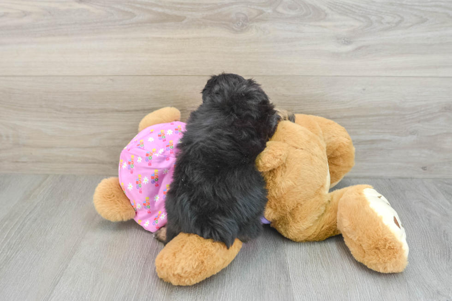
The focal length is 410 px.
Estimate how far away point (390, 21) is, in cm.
69.0
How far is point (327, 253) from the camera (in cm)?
61.2
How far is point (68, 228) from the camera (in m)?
0.683
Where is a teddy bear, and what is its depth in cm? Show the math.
Position in the image: (287, 204)
Edges: (95, 204), (388, 202)
Apparent span = sqrt((388 - 95)^2 + (204 - 202)^2) = 293 px
True span ≈ 42.0 cm
Distance = focal length * true span / apparent span = 410 * 42.0 / 293 = 58.8 cm
